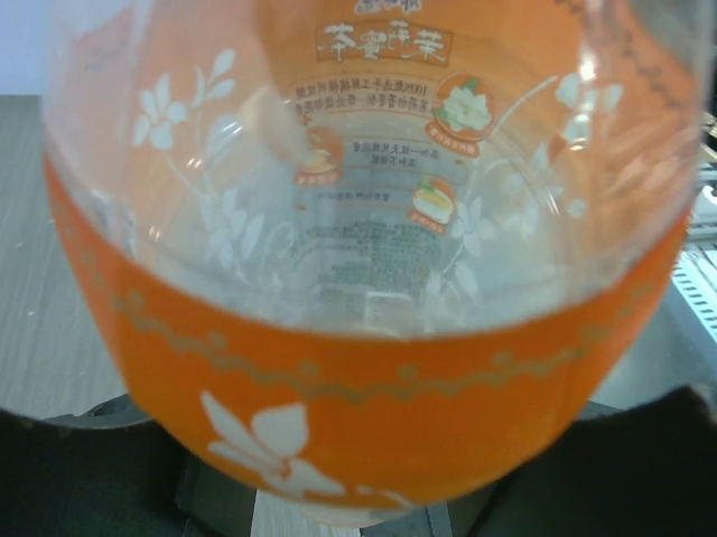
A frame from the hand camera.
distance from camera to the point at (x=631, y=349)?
512 mm
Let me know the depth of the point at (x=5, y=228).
491 mm
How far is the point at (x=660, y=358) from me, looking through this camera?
510 mm
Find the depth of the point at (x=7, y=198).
517 mm
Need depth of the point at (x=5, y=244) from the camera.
479 mm
